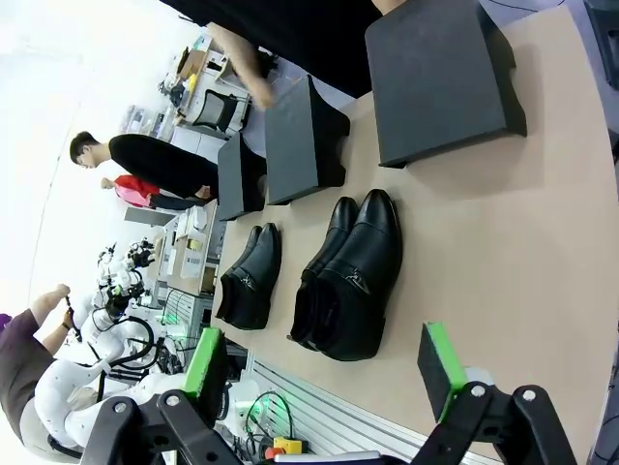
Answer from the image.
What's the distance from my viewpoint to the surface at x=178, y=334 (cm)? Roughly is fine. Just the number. 209
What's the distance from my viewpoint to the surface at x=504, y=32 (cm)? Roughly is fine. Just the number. 41
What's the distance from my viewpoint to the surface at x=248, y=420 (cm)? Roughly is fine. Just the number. 99
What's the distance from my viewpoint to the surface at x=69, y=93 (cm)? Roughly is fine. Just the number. 424
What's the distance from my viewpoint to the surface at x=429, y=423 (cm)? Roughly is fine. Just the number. 40
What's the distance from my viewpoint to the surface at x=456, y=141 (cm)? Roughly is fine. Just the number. 40
